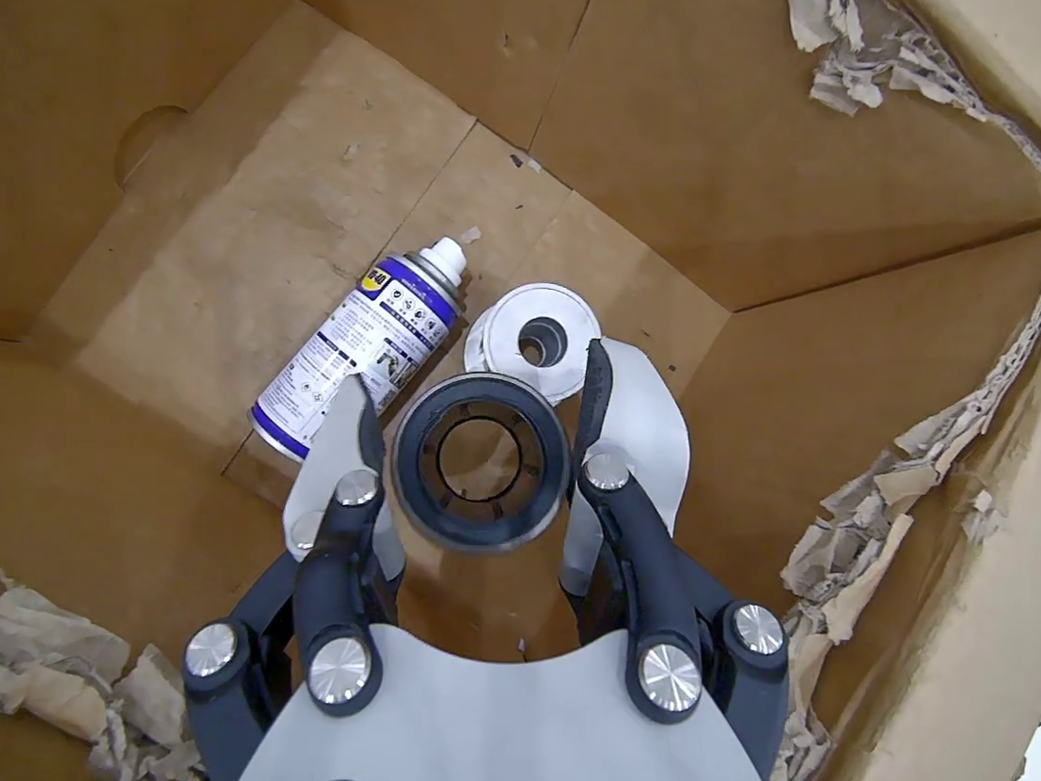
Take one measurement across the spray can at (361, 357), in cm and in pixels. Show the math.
Physical size ≈ 11.1 cm
Endpoints: (279, 452), (459, 246)
Size in pixels = √((459 − 279)² + (452 − 246)²) = 274 px
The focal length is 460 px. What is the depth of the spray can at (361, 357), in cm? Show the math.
Depth = focal length × physical size / size in pixels = 460 × 11.1 / 274 = 18.6 cm
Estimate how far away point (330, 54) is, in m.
0.23
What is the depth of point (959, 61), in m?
0.10
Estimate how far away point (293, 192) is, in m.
0.22
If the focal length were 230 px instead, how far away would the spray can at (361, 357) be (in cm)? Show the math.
Depth = focal length × physical size / size in pixels = 230 × 11.1 / 274 = 9.3 cm
